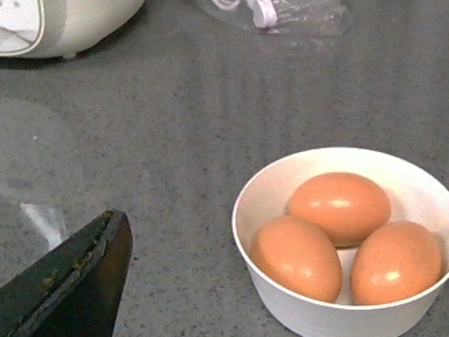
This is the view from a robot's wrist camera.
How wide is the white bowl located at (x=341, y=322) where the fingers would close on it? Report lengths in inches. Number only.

4.5

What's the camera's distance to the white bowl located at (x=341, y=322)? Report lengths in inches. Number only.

9.6

